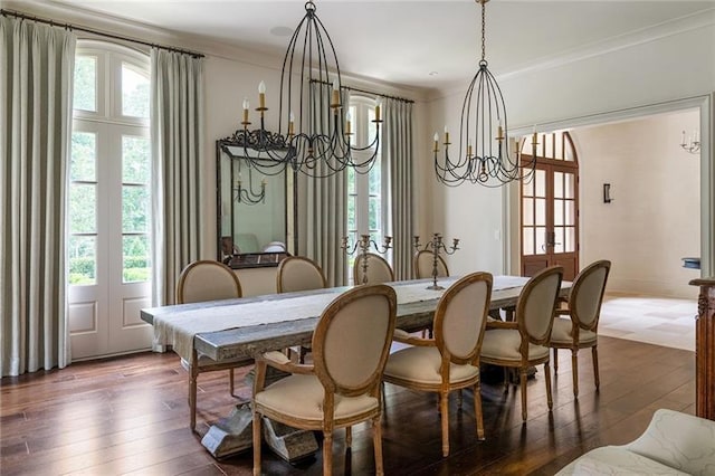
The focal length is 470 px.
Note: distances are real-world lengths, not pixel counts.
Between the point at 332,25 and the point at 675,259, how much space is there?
7421 mm

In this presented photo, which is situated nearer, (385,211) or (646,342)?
(646,342)

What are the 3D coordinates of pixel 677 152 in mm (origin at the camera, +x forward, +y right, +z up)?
(8328, 5665, 1513)

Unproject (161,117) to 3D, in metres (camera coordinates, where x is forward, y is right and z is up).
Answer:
(4.50, -1.88, 1.15)

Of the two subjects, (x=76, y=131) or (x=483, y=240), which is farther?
(x=483, y=240)

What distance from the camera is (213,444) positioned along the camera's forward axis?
2521 millimetres

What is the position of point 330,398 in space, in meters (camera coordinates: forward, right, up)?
(2.05, -0.12, -0.70)

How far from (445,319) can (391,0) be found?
279cm

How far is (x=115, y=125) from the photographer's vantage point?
14.5 ft

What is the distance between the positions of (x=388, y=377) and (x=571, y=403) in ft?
4.76

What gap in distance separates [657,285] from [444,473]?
26.0 feet

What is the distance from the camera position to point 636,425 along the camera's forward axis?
2863 millimetres

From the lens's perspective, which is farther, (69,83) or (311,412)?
(69,83)

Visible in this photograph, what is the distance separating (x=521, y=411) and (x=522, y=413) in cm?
11

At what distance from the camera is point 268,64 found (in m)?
5.27

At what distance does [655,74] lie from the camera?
454 cm

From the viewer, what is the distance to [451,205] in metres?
6.57

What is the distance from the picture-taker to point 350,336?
6.72 feet

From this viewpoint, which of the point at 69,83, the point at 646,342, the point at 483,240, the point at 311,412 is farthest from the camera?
the point at 483,240

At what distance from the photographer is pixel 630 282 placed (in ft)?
28.8

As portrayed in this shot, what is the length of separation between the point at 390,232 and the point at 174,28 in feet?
11.4

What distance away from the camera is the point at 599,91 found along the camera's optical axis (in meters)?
4.95

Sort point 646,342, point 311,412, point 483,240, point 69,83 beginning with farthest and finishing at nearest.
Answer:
point 483,240 > point 646,342 > point 69,83 > point 311,412
